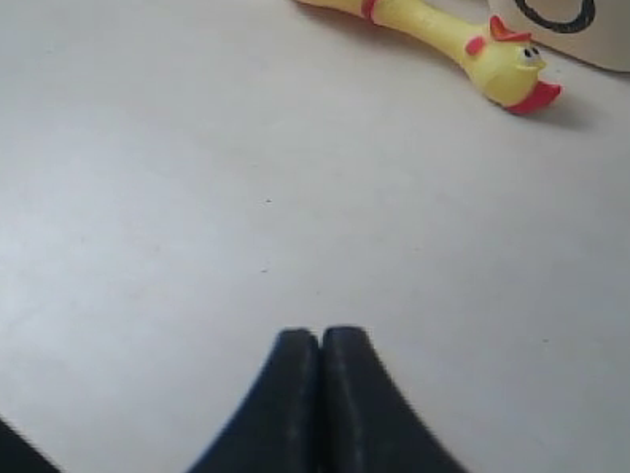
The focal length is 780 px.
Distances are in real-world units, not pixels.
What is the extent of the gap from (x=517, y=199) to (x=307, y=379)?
1.475 feet

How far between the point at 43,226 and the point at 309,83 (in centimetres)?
22.5

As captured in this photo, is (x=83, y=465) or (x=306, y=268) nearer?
(x=83, y=465)

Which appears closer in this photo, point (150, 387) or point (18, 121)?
point (150, 387)

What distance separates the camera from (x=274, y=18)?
0.661m

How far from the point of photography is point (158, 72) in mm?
636

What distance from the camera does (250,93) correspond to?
611 mm

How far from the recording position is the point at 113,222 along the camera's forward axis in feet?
1.806

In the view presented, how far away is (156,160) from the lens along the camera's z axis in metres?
0.580

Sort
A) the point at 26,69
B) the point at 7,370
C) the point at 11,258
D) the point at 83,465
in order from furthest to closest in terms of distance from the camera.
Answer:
the point at 26,69 → the point at 11,258 → the point at 7,370 → the point at 83,465

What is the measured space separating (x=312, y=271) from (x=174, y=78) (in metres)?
0.224

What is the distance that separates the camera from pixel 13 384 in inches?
19.14

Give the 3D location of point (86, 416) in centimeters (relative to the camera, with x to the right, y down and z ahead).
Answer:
(-13.3, 10.4, 46.9)

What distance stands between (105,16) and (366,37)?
0.237 metres

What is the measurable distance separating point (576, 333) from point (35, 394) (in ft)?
1.057

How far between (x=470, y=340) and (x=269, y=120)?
230 mm

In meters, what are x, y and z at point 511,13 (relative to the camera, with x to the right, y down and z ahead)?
(0.154, -0.174, 0.602)

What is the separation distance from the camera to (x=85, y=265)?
0.531 meters

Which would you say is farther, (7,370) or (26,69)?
(26,69)

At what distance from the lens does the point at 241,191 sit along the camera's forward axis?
0.553 m

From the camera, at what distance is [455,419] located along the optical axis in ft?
1.456

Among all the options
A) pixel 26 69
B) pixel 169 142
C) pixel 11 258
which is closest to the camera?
pixel 11 258

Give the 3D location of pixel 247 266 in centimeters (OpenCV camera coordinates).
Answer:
(-4.4, 2.0, 51.6)
